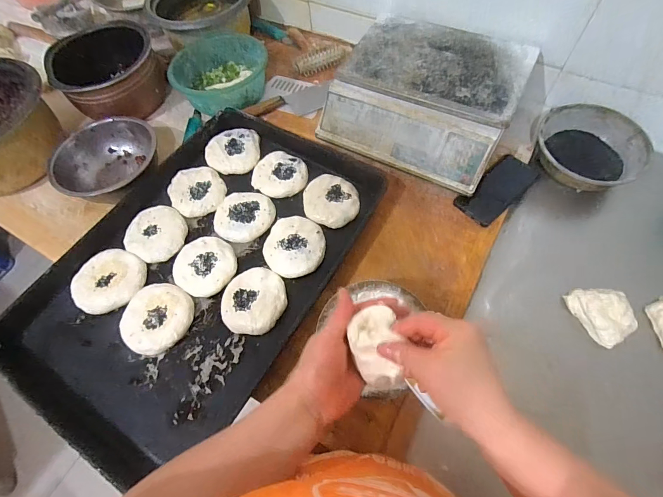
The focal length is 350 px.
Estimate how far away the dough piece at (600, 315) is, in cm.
55.5
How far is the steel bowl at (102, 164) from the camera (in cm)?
68.9
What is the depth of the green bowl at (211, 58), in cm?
78.4
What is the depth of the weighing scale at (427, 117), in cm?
69.3
